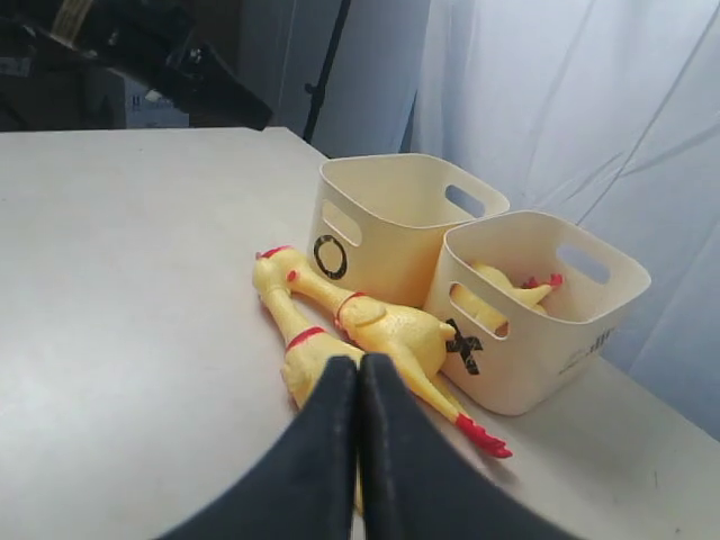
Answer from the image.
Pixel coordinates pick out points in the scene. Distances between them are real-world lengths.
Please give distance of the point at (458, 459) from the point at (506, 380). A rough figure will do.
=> 52 cm
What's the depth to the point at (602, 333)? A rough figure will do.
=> 60 cm
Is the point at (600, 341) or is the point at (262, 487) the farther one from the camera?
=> the point at (600, 341)
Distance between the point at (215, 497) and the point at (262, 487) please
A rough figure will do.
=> 41 cm
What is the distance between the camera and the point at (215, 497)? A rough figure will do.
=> 44 cm
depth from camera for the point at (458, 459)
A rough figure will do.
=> 8 cm
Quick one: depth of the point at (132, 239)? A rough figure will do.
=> 71 cm
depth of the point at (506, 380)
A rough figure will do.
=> 56 cm
